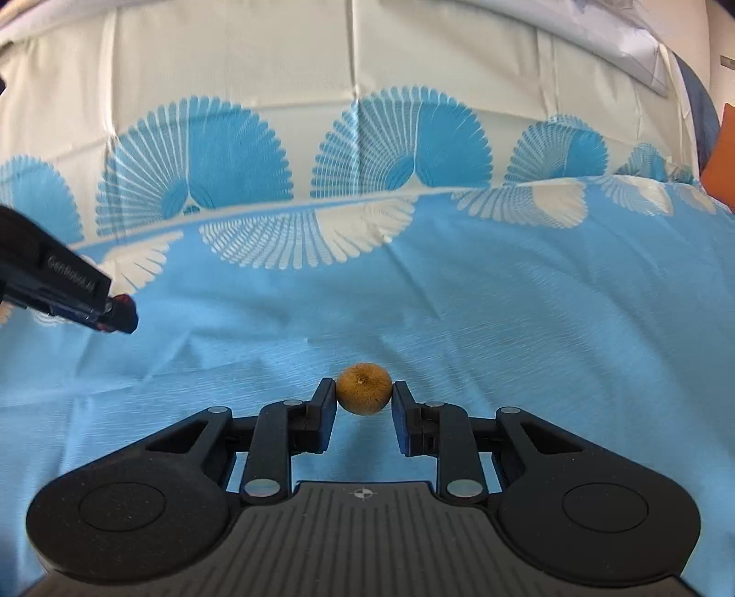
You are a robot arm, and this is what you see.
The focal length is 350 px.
Measured from the camera, the small round tan-brown fruit is 0.13m away.
The physical width of the small round tan-brown fruit comes out to 0.02m.
